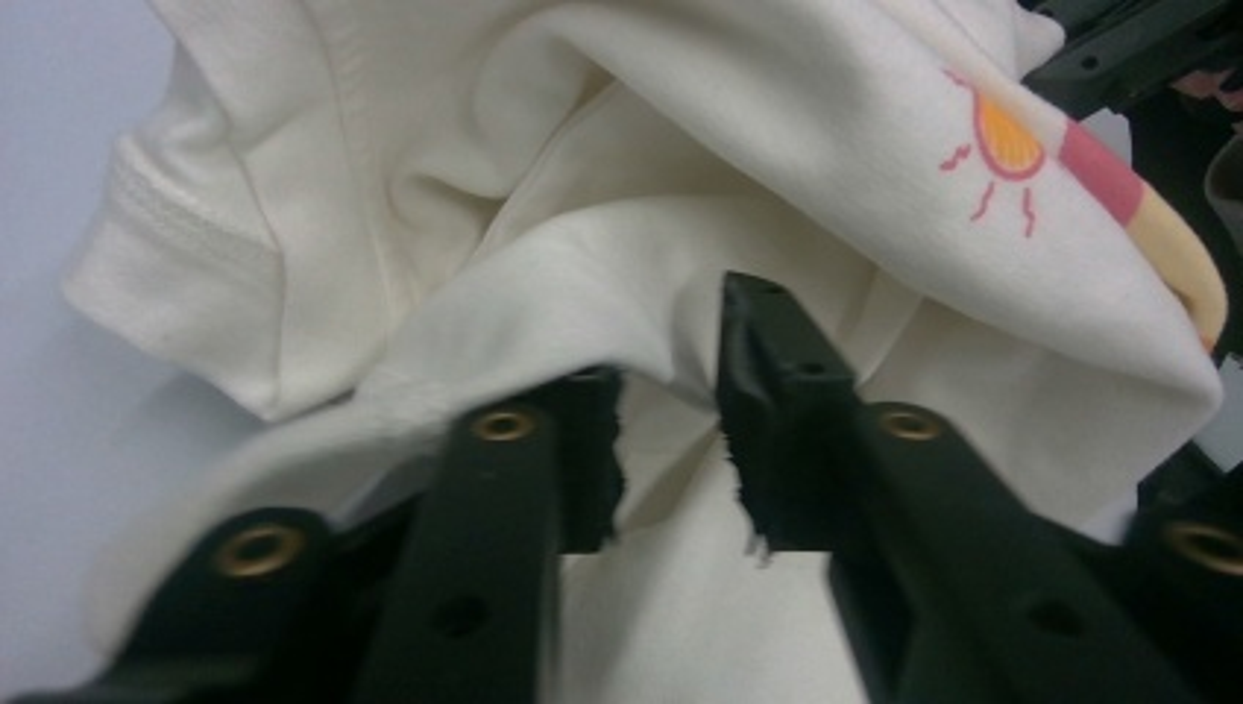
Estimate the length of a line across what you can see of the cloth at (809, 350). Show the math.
Physical span: about 16.6 cm
Endpoints: (148, 350), (1203, 350)
Apparent span = 1203 - 148 = 1055 px
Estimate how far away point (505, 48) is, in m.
0.103
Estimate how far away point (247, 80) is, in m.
0.093
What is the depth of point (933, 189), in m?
0.087
